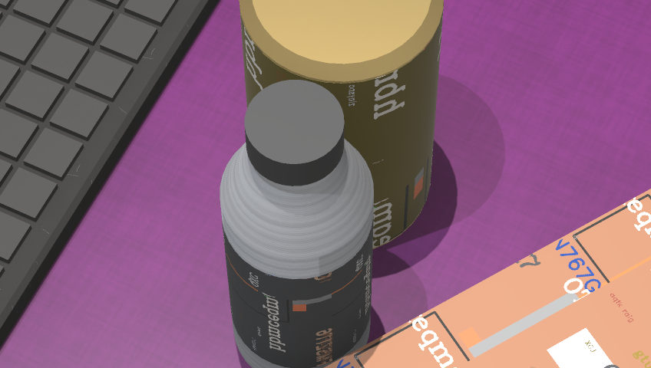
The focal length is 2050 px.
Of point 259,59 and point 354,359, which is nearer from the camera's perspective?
point 259,59

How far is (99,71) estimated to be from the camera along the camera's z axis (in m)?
0.768

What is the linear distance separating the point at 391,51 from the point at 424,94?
0.037 m

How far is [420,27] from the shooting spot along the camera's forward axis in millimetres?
651

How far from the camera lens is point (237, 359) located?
0.727 meters

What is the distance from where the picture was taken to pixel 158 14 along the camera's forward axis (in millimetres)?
782

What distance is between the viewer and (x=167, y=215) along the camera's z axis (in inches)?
29.78

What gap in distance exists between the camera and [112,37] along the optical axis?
0.776 m

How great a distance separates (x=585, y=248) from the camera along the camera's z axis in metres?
0.726

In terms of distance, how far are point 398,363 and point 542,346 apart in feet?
0.164

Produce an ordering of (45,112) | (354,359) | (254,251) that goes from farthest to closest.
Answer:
1. (45,112)
2. (354,359)
3. (254,251)

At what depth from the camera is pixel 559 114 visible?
0.778 m

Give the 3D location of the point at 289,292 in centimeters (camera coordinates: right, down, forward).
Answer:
(-1.1, 3.5, 65.9)

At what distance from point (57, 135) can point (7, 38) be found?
4.8 cm

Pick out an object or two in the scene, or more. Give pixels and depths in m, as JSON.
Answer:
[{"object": "bottle", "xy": [298, 231], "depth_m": 0.633}]

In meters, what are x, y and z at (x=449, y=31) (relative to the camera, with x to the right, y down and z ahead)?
(0.048, -0.059, 0.797)

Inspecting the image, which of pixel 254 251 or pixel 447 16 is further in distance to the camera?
pixel 447 16

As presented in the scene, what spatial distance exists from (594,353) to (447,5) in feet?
0.550
